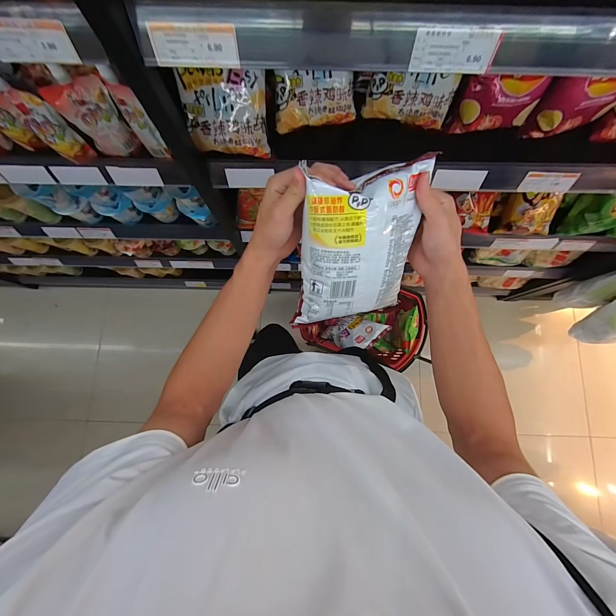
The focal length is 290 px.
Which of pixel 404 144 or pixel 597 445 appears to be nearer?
pixel 404 144

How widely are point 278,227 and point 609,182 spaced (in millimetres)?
722

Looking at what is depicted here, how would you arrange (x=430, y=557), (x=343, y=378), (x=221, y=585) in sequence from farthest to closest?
(x=343, y=378), (x=430, y=557), (x=221, y=585)

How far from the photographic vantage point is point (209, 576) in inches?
5.97

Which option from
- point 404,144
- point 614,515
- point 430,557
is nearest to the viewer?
point 430,557

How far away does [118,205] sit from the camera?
73.8 cm

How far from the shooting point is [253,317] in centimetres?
40.2

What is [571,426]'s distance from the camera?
1.344m

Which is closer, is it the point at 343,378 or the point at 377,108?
the point at 343,378

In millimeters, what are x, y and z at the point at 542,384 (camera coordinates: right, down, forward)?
(1118, 363, 1394)

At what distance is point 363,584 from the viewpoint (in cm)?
15.6

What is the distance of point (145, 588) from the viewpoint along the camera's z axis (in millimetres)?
152

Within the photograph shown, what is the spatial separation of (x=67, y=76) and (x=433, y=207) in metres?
0.549

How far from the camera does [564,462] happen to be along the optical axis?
1332mm

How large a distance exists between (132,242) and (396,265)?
0.942 metres

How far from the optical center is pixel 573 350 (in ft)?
4.542

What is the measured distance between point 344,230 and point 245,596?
293mm

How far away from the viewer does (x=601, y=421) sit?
1.330 m

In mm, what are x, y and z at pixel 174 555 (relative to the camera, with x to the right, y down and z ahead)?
(-75, 139, 165)

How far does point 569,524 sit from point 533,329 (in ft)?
4.775

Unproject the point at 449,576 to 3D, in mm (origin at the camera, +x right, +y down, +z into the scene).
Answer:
(81, 153, 166)

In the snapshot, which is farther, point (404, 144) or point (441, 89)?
point (404, 144)

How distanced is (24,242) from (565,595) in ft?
4.612
